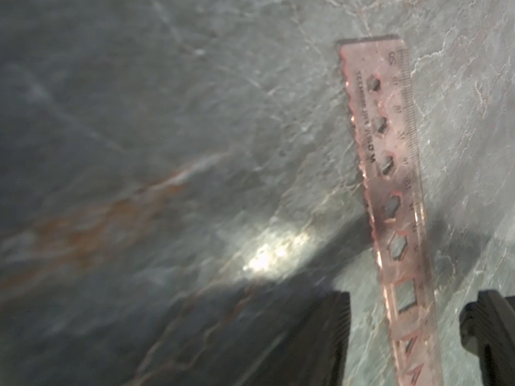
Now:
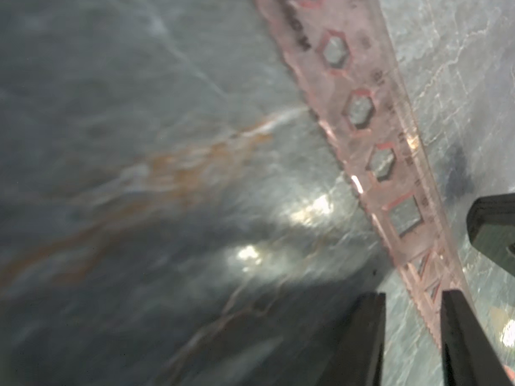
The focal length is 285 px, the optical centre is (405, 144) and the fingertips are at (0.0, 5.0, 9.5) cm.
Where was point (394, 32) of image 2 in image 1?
[330, 65]
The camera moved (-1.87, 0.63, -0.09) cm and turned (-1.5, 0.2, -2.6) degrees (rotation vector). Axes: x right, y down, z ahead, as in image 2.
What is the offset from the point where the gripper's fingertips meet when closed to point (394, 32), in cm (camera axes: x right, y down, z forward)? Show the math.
Same point in image 1: (330, 65)
Lens distortion: small
Without the rotation = (330, 65) rotated by (1.5, -0.2, 2.6) degrees = (332, 53)
Shift in x = 332 - 394 = -62 px
Pixels from centre = 332 - 405 = -73 px
Depth = (focal length · move right - pixels from centre · move ahead) / shift = (285 · (-1.87) - (-73) · (-0.09)) / (-62) = (-532.95 - 6.57) / (-62) = -539.52 / (-62) = 8.7 cm
Right of the camera ≈ -0.3 cm
Down from the camera ≈ -3.2 cm
From the fingertips = (right, down, depth) - fingertips = (-0.3, -3.2, 8.7) - (0.0, 5.0, 9.5) = (-0.3, -8.2, -0.8) cm
Would closing now pinch that exact spot? no
